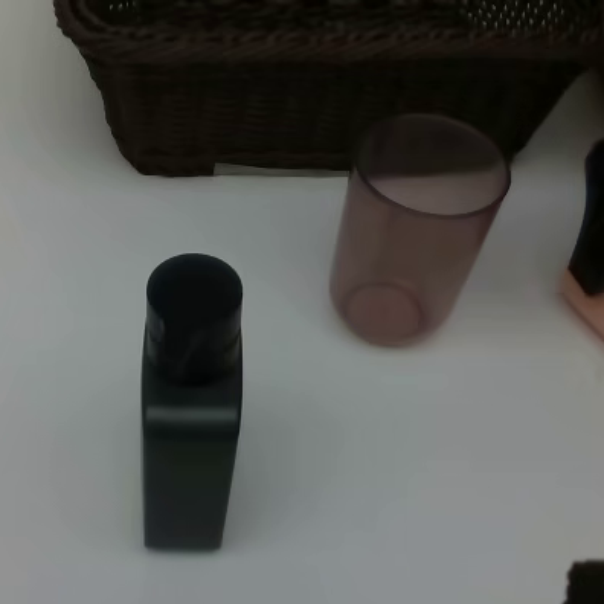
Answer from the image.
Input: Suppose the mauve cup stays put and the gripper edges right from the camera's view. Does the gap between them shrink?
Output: Yes
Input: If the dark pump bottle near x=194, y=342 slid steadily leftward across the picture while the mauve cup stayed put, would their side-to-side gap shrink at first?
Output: No
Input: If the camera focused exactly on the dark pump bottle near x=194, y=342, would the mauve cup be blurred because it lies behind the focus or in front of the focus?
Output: Behind the focus
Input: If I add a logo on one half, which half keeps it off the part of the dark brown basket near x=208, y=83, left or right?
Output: Right
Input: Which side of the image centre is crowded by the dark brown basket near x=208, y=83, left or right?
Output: Left
